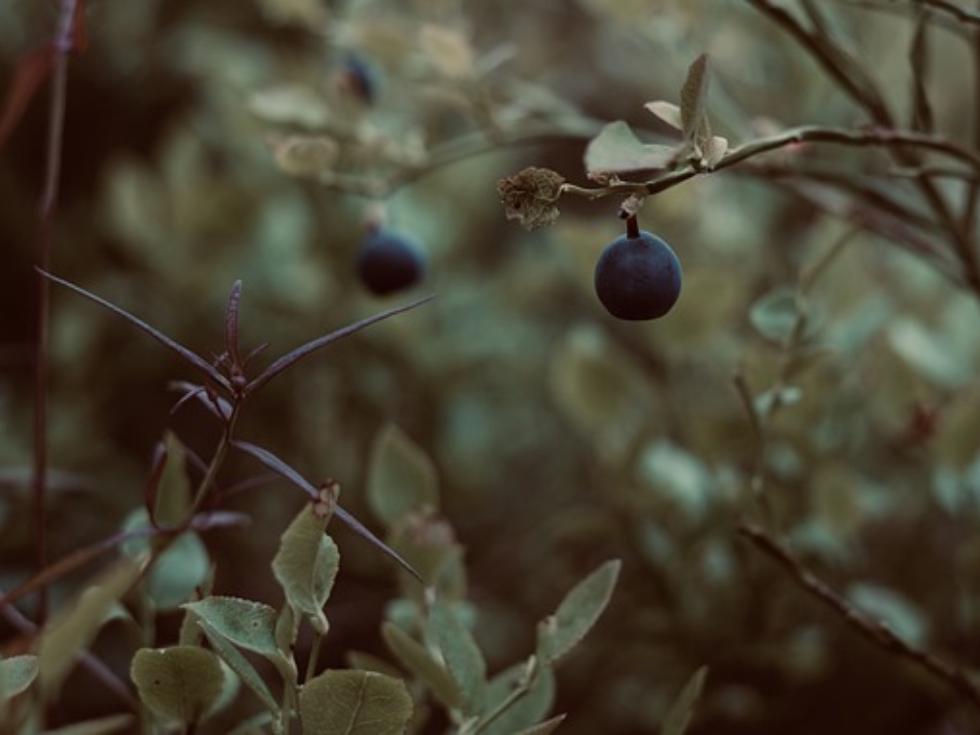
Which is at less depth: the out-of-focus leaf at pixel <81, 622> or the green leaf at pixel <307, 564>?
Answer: out-of-focus leaf
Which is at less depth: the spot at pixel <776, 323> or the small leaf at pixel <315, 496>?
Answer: small leaf at pixel <315, 496>
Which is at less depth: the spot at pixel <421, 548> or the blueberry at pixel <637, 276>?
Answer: blueberry at pixel <637, 276>
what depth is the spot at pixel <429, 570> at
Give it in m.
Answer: 0.248
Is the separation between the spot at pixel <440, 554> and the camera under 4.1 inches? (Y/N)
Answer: N
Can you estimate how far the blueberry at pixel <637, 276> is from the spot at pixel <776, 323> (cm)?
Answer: 4.9
